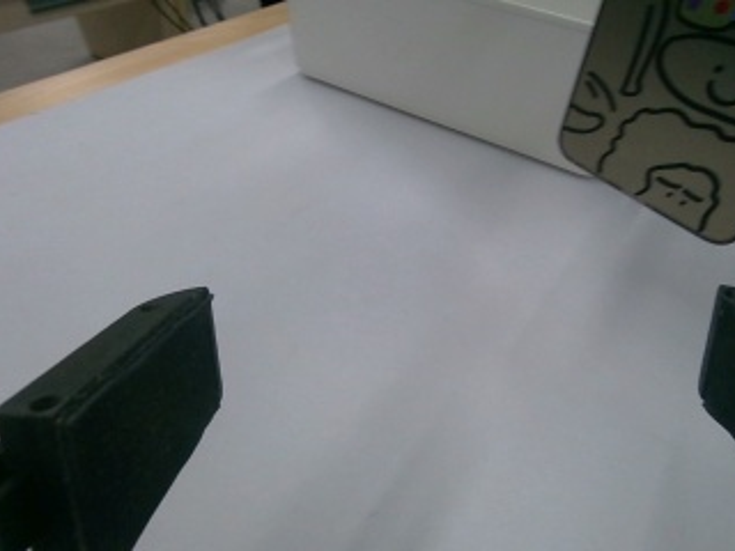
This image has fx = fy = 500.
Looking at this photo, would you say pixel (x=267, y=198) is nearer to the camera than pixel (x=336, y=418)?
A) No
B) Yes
A
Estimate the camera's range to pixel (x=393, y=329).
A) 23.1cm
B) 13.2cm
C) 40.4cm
A
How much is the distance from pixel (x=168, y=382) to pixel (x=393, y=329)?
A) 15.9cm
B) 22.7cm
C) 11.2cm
A
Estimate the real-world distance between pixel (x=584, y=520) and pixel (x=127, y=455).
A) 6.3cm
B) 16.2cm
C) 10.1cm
B
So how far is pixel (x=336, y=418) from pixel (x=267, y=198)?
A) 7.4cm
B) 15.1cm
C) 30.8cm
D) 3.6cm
B
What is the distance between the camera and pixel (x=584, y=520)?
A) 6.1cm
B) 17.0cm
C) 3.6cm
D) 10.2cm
B
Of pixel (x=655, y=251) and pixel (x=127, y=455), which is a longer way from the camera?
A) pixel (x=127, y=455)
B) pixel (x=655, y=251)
B
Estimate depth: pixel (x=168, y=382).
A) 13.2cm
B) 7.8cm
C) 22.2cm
B
